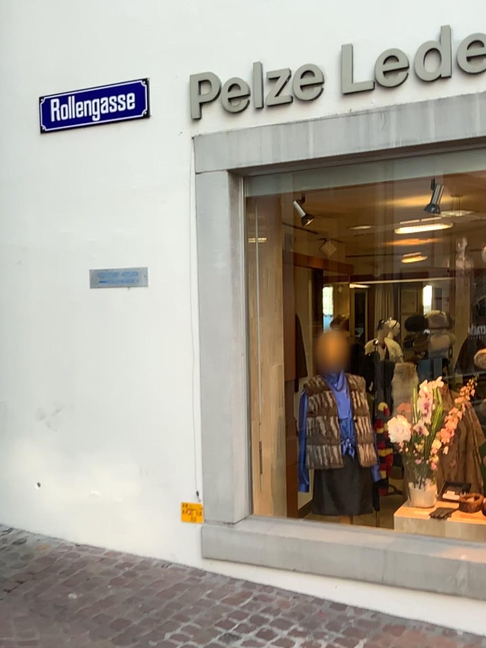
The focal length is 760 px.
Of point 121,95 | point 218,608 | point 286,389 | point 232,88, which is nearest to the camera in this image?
point 218,608

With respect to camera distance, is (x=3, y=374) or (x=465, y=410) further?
(x=3, y=374)

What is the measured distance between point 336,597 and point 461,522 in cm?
79

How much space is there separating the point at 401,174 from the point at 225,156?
35.9 inches

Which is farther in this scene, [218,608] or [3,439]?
[3,439]

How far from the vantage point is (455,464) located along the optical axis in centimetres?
439

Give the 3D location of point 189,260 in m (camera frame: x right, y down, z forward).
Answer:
(-0.29, -0.34, 4.13)

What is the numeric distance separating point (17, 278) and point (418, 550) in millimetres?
2815

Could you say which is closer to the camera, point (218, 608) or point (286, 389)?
point (218, 608)

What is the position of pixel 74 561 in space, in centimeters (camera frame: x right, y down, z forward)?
(-94, 133, 420)

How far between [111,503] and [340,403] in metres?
1.49

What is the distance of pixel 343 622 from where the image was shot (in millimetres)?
3542

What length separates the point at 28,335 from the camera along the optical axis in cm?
464

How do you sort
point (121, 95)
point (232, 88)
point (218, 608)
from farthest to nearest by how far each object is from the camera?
point (121, 95) → point (232, 88) → point (218, 608)

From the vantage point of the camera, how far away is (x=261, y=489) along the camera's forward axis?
450 centimetres

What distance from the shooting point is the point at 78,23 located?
443cm

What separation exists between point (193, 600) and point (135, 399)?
3.87ft

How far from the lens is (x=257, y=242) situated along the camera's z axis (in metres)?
4.45

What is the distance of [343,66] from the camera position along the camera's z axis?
373 centimetres

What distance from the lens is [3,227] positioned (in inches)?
185

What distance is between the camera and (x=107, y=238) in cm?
438

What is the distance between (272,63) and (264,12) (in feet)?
0.84

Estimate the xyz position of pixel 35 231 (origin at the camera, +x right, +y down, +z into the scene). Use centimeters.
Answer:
(-124, -55, 460)
